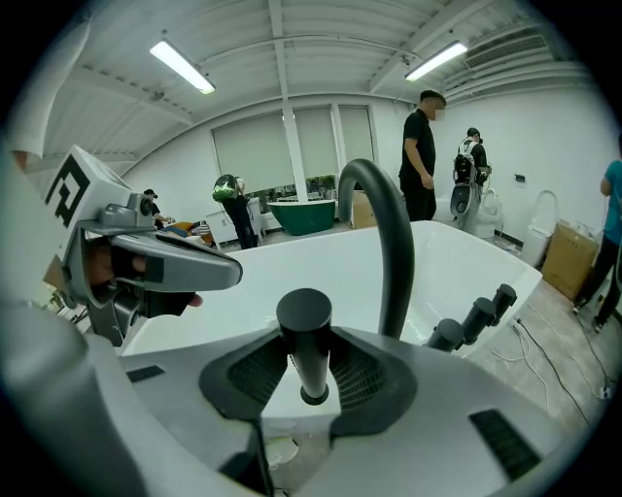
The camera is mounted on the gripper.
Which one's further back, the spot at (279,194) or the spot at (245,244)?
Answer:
The spot at (279,194).
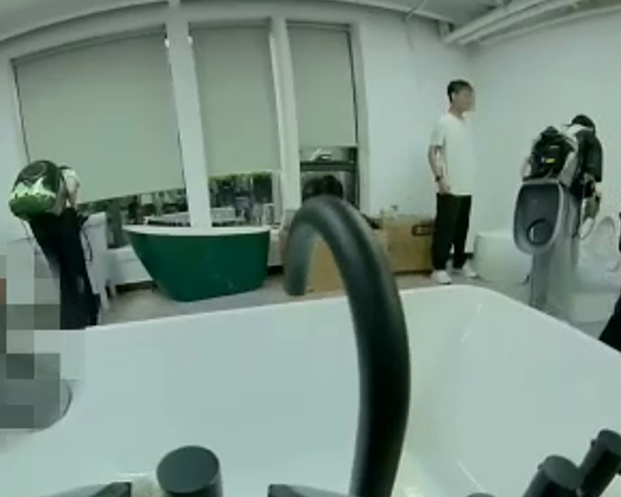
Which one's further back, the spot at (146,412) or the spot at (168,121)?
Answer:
The spot at (168,121).
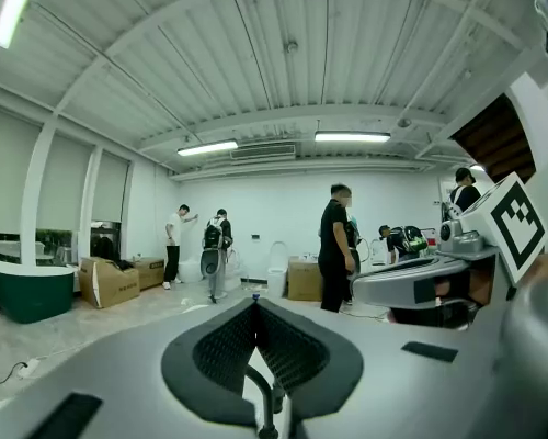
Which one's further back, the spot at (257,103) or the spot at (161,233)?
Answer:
The spot at (161,233).
